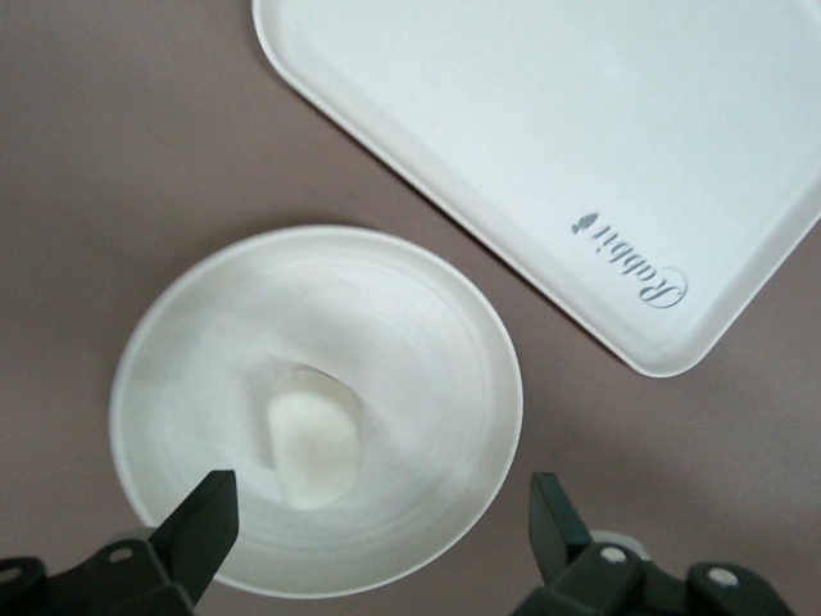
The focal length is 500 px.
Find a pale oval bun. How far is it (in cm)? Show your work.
Location: (312, 434)
Endpoints: (305, 369), (326, 506)
Size in pixels = sqrt((326 - 305)^2 + (506 - 369)^2) = 139 px
True size: about 7.4 cm
Depth = focal length * true size / size in pixels = 500 * 7.4 / 139 = 26.6 cm
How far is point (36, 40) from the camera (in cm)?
20.8
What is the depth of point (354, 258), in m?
0.241
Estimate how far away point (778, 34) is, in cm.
26.8
